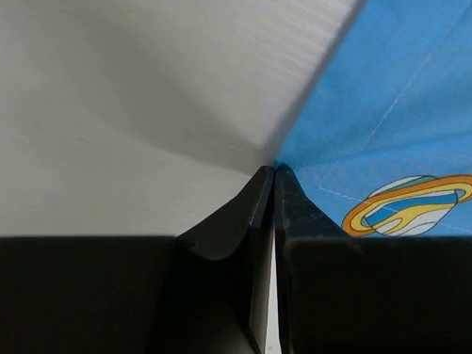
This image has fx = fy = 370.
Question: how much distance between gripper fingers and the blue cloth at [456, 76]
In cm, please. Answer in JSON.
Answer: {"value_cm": 7.7}

